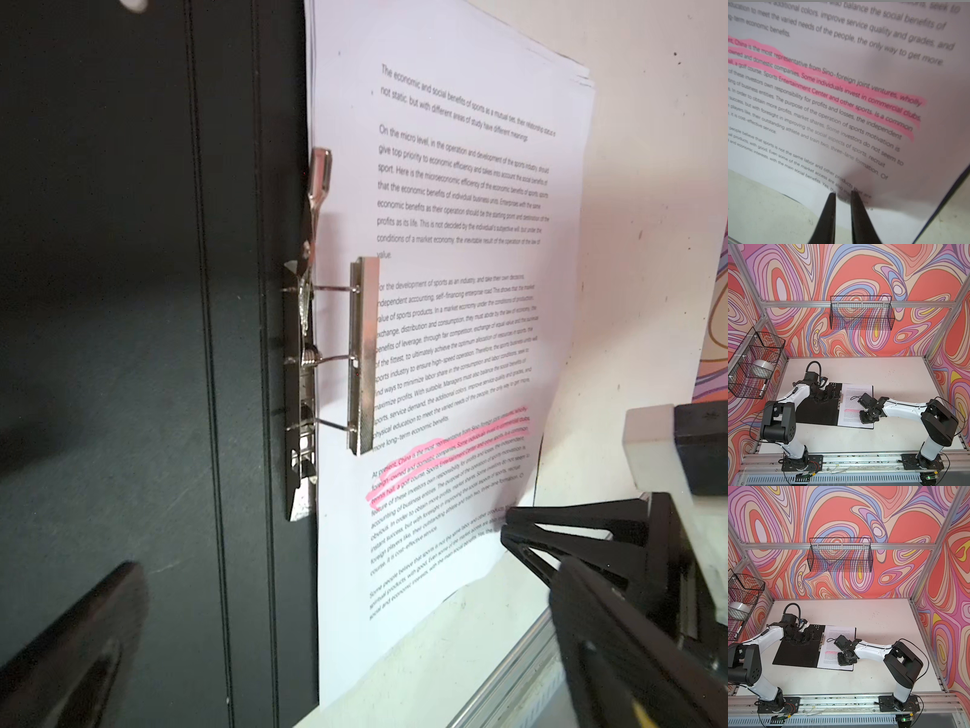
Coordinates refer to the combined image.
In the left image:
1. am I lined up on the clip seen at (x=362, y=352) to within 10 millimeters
Nope
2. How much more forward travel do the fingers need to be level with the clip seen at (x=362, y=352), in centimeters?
7.0
